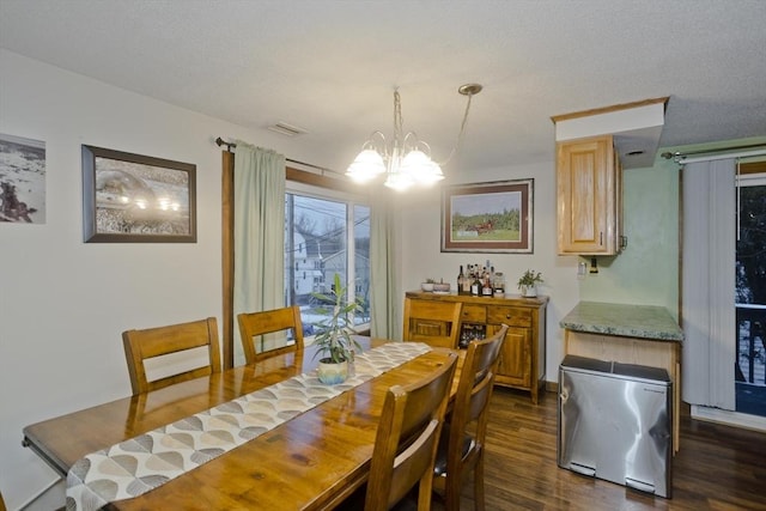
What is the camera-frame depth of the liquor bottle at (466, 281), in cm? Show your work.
Edges: (468, 264), (466, 294)
Actual size parallel to the image plane ≈ 33.1 cm
Size in pixels = √((468 - 466)² + (294 - 264)²) = 30 px
Focal length ≈ 390 px
Depth = focal length · actual size / size in pixels = 390 · 33.1 / 30 = 430.3 cm
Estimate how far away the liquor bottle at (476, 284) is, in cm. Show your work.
Edges: (477, 272), (477, 296)
Actual size parallel to the image plane ≈ 25.6 cm
Size in pixels = 296 - 272 = 24 px
Depth = focal length · actual size / size in pixels = 390 · 25.6 / 24 = 416.0 cm
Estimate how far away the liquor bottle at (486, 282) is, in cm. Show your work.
Edges: (487, 265), (487, 296)
Actual size parallel to the image plane ≈ 33.6 cm
Size in pixels = 296 - 265 = 31 px
Depth = focal length · actual size / size in pixels = 390 · 33.6 / 31 = 422.7 cm
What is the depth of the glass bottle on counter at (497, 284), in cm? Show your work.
Edges: (498, 271), (498, 297)
Actual size parallel to the image plane ≈ 28.0 cm
Size in pixels = 297 - 271 = 26 px
Depth = focal length · actual size / size in pixels = 390 · 28.0 / 26 = 420.0 cm
